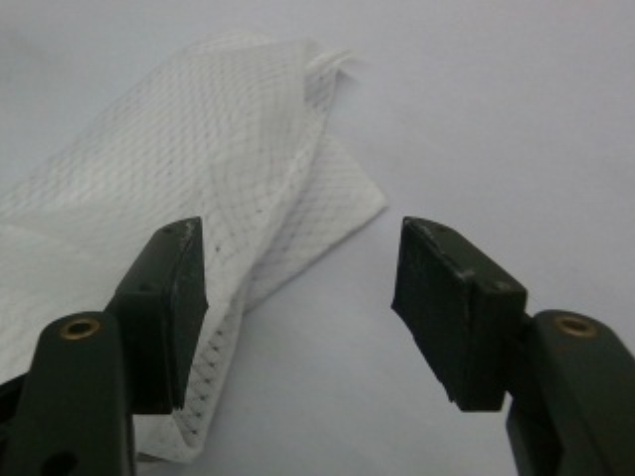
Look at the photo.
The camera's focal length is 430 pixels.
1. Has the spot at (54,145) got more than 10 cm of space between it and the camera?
Yes.
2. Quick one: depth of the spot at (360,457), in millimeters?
172
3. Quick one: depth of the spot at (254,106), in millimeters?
254
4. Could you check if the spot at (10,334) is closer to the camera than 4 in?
No.
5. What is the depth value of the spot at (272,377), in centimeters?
18.7
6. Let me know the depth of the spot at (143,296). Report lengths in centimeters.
6.9
